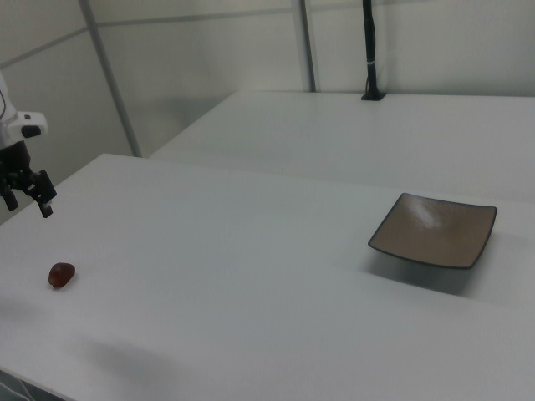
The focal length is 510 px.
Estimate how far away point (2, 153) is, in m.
0.940
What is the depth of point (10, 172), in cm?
96.4
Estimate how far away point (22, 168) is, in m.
0.976
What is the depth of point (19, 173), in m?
0.982
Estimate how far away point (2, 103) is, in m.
0.872
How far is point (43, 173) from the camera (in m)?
0.985
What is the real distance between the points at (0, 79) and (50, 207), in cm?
26.7
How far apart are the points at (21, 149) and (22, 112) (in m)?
0.074
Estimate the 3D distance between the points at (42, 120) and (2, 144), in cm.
8.4
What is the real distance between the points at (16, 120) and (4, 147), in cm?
5.6
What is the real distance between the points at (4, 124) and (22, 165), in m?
0.091
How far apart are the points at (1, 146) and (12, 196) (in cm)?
16.8
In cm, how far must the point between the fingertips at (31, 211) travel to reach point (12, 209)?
4.5
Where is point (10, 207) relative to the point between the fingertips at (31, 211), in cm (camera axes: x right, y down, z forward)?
-4.5, -0.9, 0.2
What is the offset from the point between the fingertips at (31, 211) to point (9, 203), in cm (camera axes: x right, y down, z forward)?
-4.5, -1.7, -0.1
